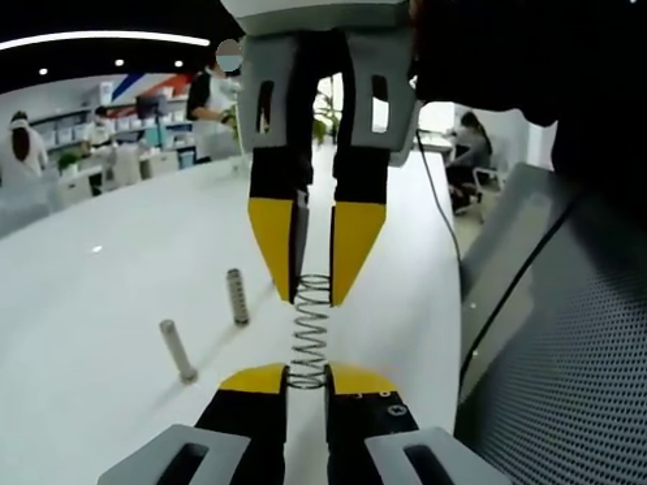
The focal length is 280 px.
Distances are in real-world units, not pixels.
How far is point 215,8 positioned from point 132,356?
438.5cm

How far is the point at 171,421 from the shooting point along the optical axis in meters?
0.14

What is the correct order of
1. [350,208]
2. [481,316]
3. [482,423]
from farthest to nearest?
1. [481,316]
2. [482,423]
3. [350,208]

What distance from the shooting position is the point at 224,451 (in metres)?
0.05

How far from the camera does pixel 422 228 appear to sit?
0.48m

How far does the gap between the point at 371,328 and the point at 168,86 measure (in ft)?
16.90

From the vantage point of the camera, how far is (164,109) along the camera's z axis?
131.12 inches

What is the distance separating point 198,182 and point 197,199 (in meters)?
0.25

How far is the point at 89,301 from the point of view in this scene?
256mm

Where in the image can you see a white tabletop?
[68, 289]

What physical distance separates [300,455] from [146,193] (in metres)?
0.93

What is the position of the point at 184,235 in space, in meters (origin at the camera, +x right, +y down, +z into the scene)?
(-0.251, -0.011, 0.454)

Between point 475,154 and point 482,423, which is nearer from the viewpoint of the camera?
point 482,423

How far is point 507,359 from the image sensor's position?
15.9 cm

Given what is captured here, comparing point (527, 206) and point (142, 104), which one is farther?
point (142, 104)

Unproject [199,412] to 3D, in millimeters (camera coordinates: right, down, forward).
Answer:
(-87, 123, 155)

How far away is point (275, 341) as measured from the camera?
0.764 ft

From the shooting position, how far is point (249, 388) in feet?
0.27
